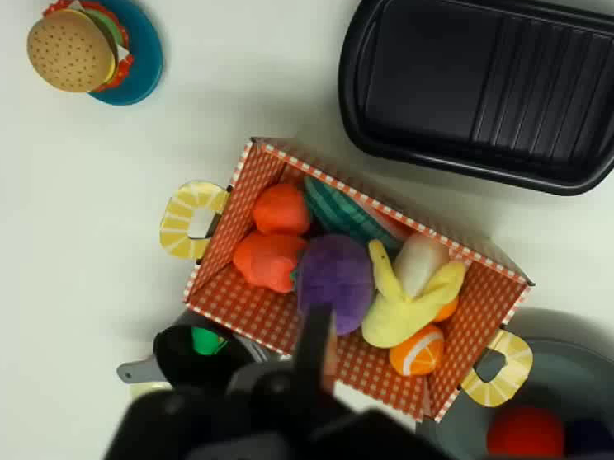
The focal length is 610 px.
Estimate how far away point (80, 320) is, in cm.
70.8
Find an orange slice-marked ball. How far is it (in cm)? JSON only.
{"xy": [417, 350], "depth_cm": 56.7}
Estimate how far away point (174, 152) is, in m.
0.606
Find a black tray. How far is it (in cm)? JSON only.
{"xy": [426, 70], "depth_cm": 54.2}
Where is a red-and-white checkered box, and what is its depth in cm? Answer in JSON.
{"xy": [488, 297], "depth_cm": 55.6}
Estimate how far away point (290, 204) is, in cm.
55.6
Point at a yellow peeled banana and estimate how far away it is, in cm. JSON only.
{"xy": [393, 319], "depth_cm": 53.3}
